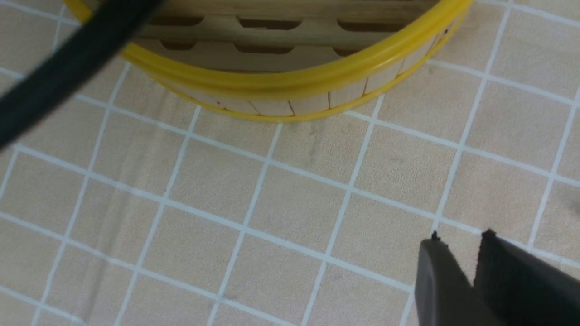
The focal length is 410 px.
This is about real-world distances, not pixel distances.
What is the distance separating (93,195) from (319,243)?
13.4 centimetres

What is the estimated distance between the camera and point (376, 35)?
0.204 metres

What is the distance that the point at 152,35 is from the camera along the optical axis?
0.213m

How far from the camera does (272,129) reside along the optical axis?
9.15 inches

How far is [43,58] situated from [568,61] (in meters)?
0.299

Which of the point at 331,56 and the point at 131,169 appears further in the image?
the point at 131,169

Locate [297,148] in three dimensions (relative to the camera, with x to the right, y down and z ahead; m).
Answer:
(0.000, -0.012, 0.230)

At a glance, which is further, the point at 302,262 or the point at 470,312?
the point at 302,262

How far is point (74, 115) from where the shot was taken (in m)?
0.245

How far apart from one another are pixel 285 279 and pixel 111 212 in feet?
0.352

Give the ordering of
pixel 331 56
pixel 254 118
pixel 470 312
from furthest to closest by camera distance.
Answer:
pixel 254 118
pixel 331 56
pixel 470 312

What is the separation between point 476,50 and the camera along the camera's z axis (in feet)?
0.735

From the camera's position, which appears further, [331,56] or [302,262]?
[302,262]

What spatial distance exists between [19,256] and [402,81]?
242mm

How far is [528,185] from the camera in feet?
0.709

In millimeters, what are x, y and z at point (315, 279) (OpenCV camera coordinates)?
(9, 59, 224)

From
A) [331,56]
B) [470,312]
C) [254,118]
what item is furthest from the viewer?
[254,118]

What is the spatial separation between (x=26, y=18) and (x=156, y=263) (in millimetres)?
171

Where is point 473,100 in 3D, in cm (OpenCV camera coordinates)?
(9.4, -3.8, 22.2)

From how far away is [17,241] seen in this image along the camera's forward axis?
0.242 metres

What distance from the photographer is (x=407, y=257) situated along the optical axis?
0.720ft

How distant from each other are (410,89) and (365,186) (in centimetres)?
5.9

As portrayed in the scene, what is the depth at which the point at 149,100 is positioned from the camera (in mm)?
241
